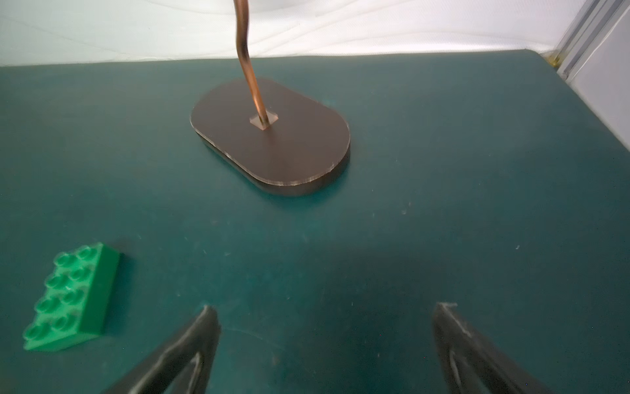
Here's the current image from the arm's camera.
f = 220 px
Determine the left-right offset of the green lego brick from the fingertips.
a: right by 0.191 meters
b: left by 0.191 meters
b
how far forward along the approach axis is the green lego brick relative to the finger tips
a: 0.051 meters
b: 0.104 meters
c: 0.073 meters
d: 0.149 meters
a
